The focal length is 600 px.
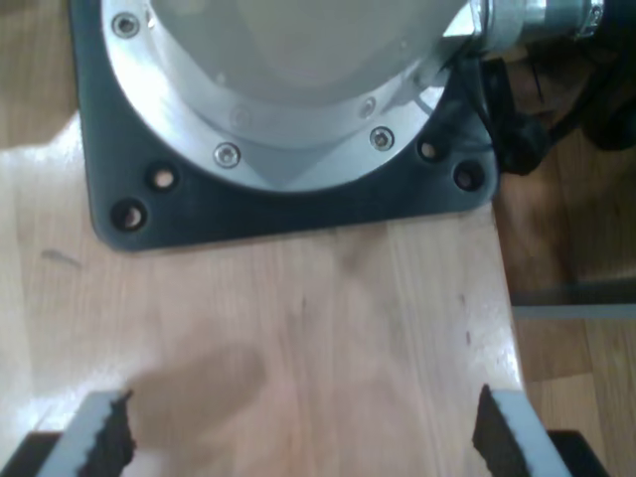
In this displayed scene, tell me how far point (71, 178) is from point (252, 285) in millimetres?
72

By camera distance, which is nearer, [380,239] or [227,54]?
[227,54]

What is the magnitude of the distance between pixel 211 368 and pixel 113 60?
0.107m

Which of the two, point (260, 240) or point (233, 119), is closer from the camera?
point (233, 119)

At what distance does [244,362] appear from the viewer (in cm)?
21.1

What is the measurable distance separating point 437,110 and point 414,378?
0.312 ft

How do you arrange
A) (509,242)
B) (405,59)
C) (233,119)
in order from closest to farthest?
(405,59) → (233,119) → (509,242)

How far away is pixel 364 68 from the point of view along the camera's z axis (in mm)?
119

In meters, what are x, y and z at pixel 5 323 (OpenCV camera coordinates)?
(-0.102, 0.026, 0.200)

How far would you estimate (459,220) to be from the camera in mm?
229

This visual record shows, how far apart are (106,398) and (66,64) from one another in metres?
0.137

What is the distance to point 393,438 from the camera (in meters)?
0.216

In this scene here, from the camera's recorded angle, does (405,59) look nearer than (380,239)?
Yes

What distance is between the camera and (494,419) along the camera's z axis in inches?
4.53

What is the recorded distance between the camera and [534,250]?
107.4 centimetres

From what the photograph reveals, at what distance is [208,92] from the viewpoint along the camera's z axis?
0.501 feet

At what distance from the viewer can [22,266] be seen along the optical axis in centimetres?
20.3

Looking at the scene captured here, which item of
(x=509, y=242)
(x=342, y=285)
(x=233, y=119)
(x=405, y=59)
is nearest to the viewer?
(x=405, y=59)

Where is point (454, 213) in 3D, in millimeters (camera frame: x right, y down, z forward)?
(51, -11, 229)

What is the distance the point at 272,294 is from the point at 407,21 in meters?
0.129

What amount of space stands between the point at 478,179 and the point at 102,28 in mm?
144

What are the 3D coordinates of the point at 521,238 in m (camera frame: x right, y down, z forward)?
(0.355, -0.009, 1.072)

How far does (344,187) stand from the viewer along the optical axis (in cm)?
20.4
